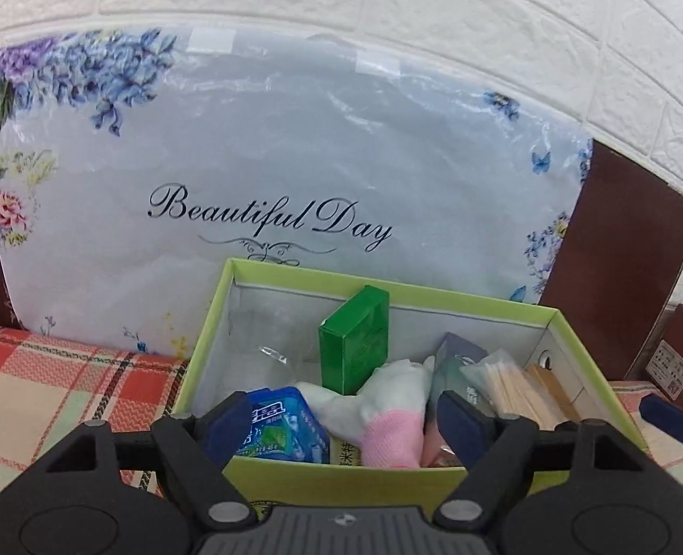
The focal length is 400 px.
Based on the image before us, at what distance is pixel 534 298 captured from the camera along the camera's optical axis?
32.2 centimetres

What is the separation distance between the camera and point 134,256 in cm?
26.7

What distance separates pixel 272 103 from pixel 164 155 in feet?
0.26

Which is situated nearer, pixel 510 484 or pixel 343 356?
pixel 510 484

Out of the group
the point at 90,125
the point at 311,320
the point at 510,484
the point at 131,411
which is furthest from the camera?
the point at 311,320

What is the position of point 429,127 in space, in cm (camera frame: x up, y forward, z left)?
(10.2, 24.7, -5.9)

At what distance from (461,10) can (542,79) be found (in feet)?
0.28

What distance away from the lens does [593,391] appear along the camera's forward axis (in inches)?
9.51

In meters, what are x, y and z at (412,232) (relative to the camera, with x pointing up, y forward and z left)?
(0.033, 0.282, -0.052)

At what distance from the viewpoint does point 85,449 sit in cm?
7.5

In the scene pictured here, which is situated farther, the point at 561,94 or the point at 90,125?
the point at 561,94

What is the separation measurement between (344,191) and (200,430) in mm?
198

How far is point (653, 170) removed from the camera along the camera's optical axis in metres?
0.30

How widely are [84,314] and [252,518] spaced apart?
0.31 metres

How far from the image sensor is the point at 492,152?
25.8cm

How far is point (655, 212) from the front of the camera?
0.29 m

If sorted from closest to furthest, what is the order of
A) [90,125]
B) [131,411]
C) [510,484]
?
1. [510,484]
2. [90,125]
3. [131,411]

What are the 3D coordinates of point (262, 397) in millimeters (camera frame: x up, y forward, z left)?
(-65, 206, 44)

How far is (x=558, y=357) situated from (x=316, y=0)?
1.090 feet

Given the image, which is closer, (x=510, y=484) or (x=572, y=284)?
(x=510, y=484)

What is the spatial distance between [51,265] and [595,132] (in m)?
0.47

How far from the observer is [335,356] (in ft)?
0.81

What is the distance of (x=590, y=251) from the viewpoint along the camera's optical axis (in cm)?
30.7
